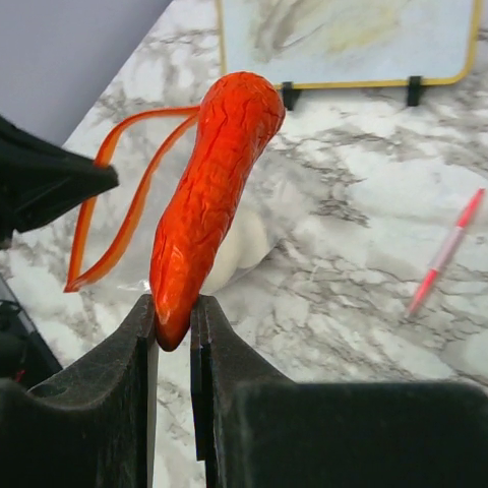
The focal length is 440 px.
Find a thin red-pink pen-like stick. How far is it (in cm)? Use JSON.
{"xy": [443, 249], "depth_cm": 41.5}
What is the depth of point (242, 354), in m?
0.09
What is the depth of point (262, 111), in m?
0.18
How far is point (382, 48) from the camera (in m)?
0.47
